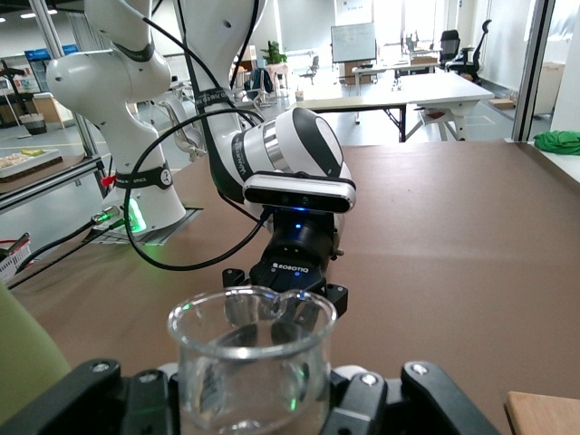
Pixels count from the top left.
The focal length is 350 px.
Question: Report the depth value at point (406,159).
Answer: 114 cm

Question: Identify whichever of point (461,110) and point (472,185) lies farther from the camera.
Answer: point (461,110)

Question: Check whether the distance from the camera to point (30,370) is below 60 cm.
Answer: yes

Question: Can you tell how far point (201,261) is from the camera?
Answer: 70 cm

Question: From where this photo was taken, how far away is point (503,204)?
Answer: 79 cm

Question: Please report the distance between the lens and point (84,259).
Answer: 75 cm

